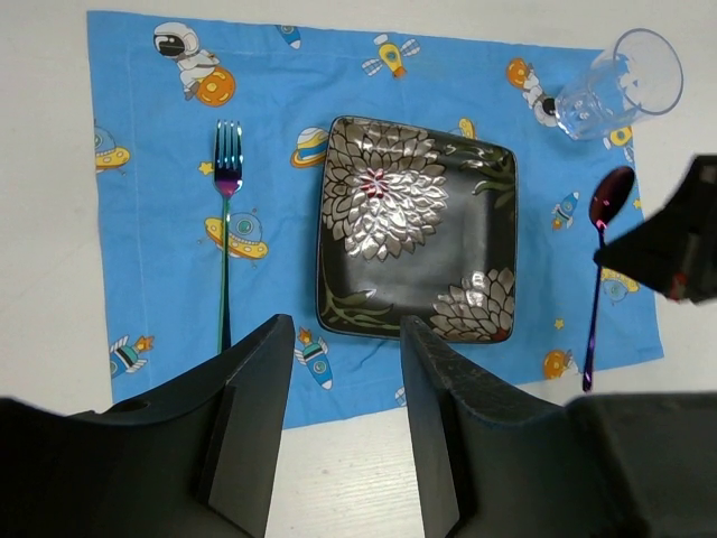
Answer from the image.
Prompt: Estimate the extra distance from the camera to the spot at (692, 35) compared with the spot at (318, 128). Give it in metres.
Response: Something like 0.150 m.

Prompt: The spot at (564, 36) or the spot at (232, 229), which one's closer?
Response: Should be the spot at (232, 229).

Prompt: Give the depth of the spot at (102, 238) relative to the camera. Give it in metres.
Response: Close to 0.346 m.

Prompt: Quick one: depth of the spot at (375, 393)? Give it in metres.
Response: It's 0.396 m away.

